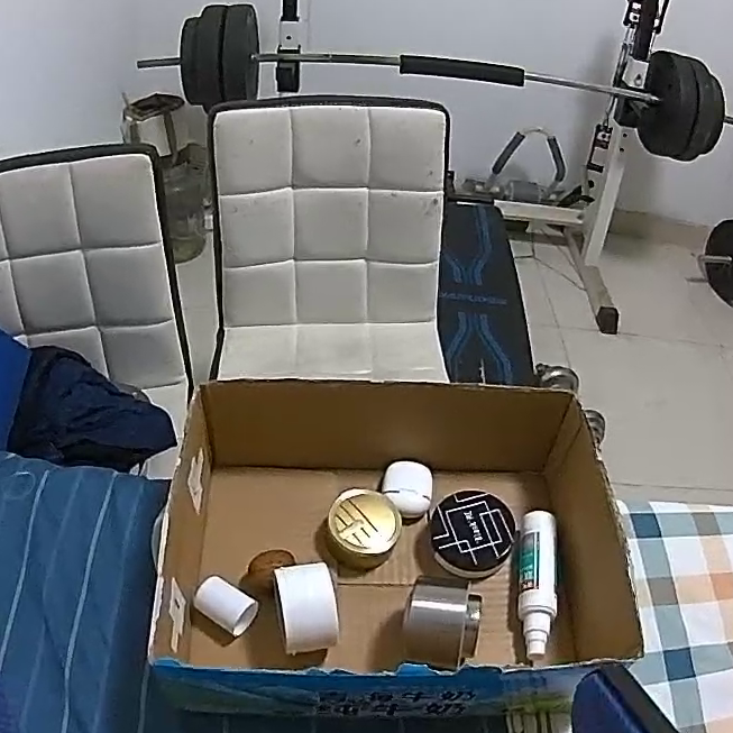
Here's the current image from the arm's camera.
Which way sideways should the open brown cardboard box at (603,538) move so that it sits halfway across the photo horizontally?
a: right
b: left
b
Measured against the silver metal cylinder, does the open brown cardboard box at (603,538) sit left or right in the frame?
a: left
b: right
b
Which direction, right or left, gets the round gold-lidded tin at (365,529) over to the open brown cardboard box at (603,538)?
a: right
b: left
a
